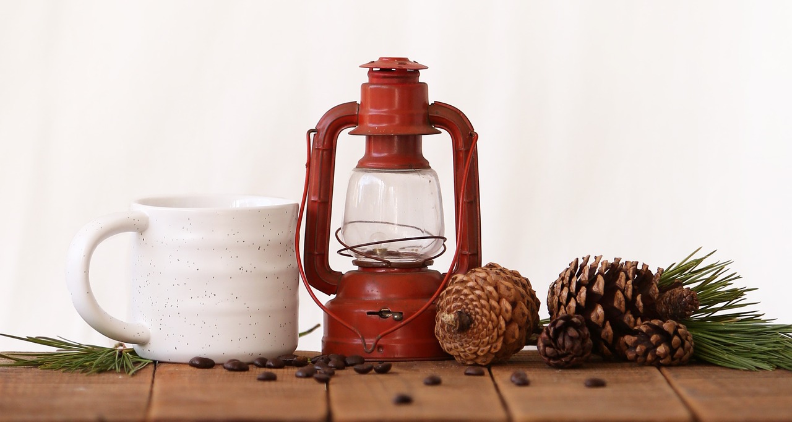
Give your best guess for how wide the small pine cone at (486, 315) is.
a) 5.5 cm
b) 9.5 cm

a)

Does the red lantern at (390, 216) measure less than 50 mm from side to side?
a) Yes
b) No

b)

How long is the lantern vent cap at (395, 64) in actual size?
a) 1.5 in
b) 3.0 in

a)

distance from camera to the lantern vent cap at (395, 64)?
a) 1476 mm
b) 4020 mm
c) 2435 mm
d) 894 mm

d)

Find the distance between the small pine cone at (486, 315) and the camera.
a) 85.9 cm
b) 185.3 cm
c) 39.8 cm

a)

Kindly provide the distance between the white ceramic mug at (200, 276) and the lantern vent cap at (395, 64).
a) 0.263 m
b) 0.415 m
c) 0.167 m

c)

